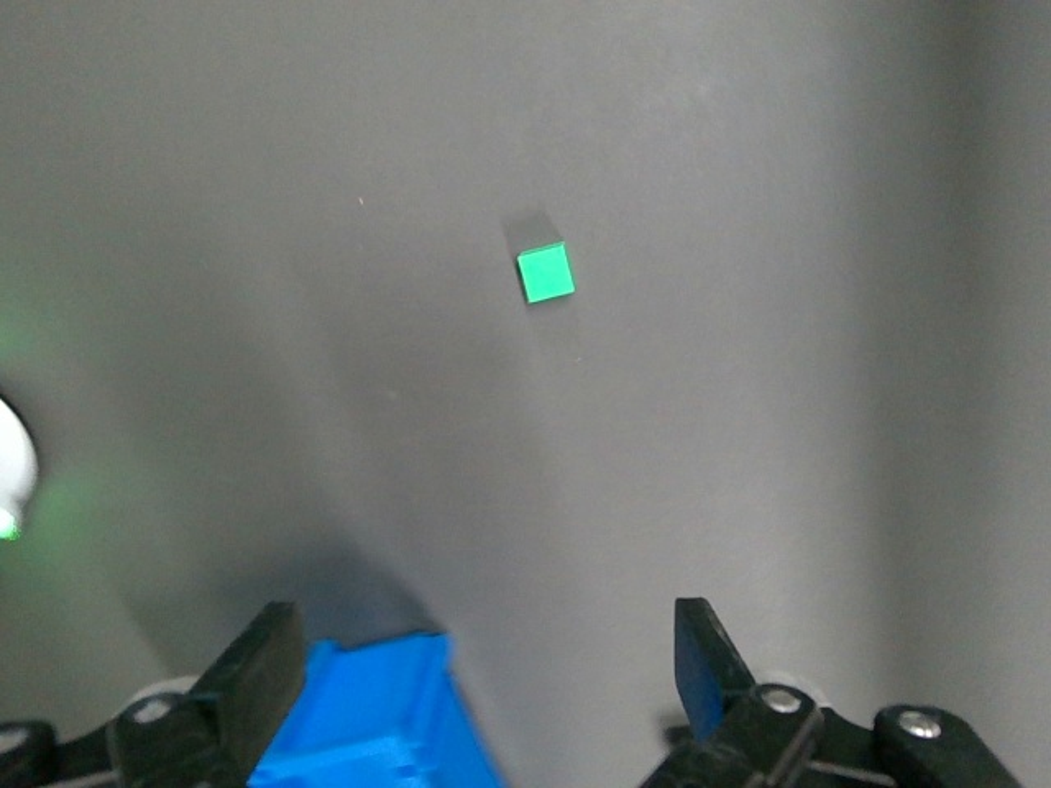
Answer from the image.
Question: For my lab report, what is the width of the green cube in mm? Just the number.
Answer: 37

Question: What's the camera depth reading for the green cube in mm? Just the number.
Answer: 473

